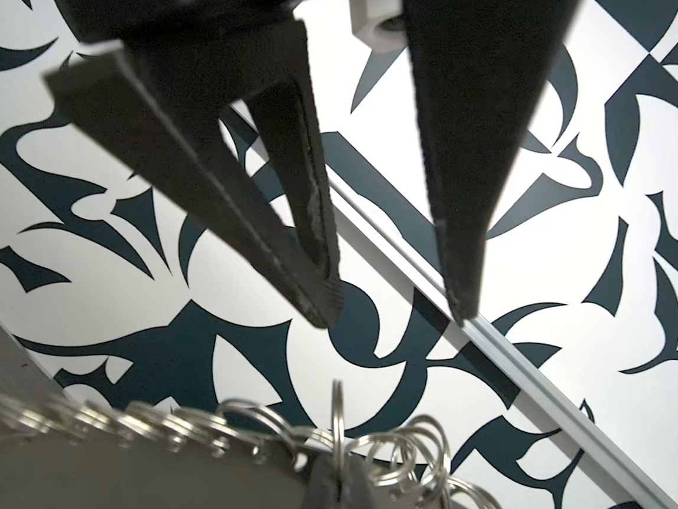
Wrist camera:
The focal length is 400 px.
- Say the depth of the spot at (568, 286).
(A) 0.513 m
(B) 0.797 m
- A
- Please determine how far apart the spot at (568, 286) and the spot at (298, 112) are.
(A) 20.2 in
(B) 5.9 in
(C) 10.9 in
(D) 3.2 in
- A
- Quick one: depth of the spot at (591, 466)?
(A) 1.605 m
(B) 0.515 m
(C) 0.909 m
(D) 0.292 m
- B
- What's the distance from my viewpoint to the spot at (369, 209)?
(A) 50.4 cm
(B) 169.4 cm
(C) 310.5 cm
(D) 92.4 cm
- A
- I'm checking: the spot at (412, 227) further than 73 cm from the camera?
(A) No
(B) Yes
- A
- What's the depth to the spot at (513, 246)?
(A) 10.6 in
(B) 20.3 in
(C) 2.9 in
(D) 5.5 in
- B
